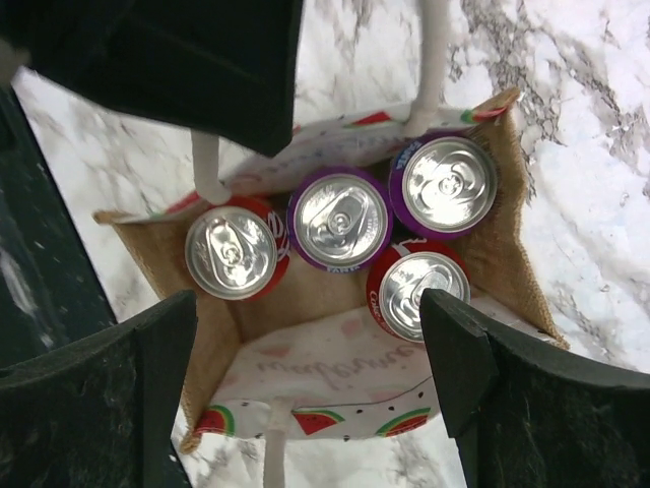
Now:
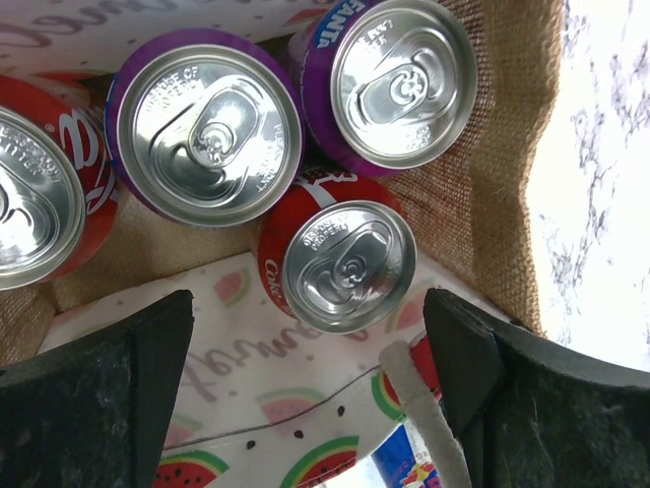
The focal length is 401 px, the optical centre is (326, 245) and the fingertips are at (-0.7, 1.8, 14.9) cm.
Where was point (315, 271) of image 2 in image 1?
[400, 297]
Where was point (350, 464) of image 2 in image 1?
[423, 422]
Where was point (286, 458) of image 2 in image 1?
[382, 419]
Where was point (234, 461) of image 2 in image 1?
[348, 417]
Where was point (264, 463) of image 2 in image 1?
[367, 420]
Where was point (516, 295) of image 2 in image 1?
[534, 309]
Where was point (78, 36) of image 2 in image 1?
[275, 174]
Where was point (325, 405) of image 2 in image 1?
[410, 392]
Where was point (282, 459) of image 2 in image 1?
[379, 419]
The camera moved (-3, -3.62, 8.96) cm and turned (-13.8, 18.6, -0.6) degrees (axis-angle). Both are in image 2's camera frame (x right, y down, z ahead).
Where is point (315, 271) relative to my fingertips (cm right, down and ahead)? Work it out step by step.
Same point in image 1: (400, 297)
Lens distortion: small
Without the rotation = (400, 297) rotated by (13.8, -18.6, 0.6) degrees = (268, 199)
Shift in y = 199 - 271 = -72 px
Pixels from centre = 199 - 245 = -46 px
Depth = (focal length × move down - pixels from centre × move ahead) / shift = (401 × (-3.62) - (-46) × 8.96) / (-72) = (-1451.62 - (-412.16)) / (-72) = -1039.46 / (-72) = 14.4 cm
Right of the camera = (x - centre x) × depth / focal length = (315 - 326) × 14.4 / 401 = -0.4 cm
Down from the camera = (y - centre y) × depth / focal length = (271 - 245) × 14.4 / 401 = 0.9 cm
From the fingertips = (right, down, depth) - fingertips = (-0.4, 0.9, 14.4) - (-0.7, 1.8, 14.9) = (0.3, -0.9, -0.5) cm
Between the fingers? yes
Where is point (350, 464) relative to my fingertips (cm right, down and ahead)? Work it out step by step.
Same point in image 1: (423, 422)
Lens distortion: small
Without the rotation = (423, 422) rotated by (13.8, -18.6, 0.6) degrees = (287, 313)
Shift in y = 313 - 464 = -151 px
Pixels from centre = 313 - 245 = 68 px
Depth = (focal length × move down - pixels from centre × move ahead) / shift = (401 × (-3.62) - 68 × 8.96) / (-151) = (-1451.62 - 609.28) / (-151) = -2060.9 / (-151) = 13.6 cm
Right of the camera = (x - centre x) × depth / focal length = (350 - 326) × 13.6 / 401 = 0.8 cm
Down from the camera = (y - centre y) × depth / focal length = (464 - 245) × 13.6 / 401 = 7.4 cm
From the fingertips = (right, down, depth) - fingertips = (0.8, 7.4, 13.6) - (-0.7, 1.8, 14.9) = (1.5, 5.6, -1.3) cm
Between the fingers? no
